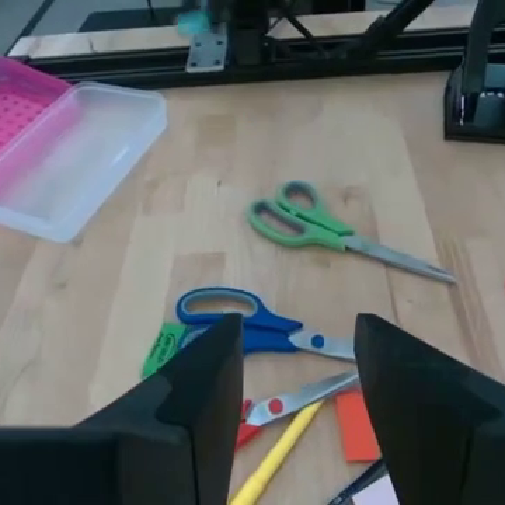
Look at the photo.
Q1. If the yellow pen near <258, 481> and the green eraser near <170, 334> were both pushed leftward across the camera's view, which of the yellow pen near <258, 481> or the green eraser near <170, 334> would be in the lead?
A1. the green eraser

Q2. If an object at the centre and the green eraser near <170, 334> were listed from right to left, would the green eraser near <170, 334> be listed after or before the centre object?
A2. after

